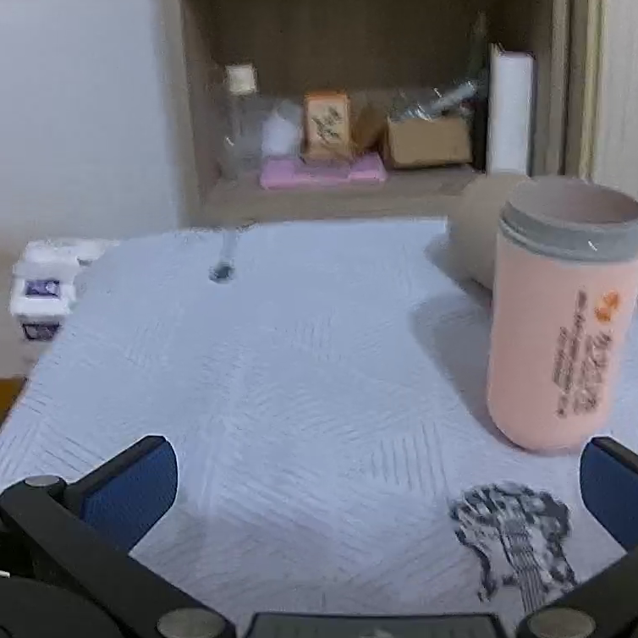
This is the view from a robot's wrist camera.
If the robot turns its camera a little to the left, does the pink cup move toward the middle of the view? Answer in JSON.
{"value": "no"}
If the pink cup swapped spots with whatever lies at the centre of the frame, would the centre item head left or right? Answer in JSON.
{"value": "right"}
